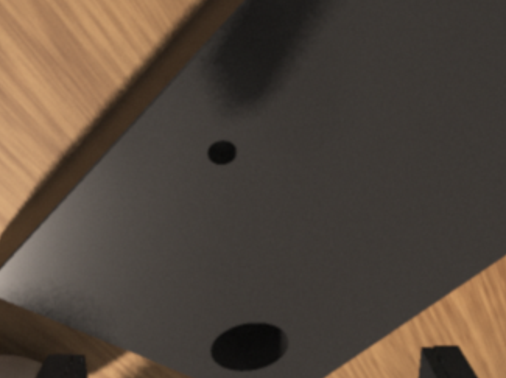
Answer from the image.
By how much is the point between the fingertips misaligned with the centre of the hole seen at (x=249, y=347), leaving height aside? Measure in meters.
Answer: 0.055
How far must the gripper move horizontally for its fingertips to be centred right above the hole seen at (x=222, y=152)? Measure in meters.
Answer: 0.026
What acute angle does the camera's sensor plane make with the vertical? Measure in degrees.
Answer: 51
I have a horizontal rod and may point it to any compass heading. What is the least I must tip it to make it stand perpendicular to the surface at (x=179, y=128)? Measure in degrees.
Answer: 90
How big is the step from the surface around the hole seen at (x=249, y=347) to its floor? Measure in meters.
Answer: 0.016
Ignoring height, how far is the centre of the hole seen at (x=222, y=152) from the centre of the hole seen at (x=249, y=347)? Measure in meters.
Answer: 0.081
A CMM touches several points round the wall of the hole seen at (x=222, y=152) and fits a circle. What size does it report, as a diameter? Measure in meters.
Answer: 0.007
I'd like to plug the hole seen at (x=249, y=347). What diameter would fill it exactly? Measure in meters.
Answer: 0.027
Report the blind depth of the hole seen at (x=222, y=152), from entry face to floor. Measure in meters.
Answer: 0.005
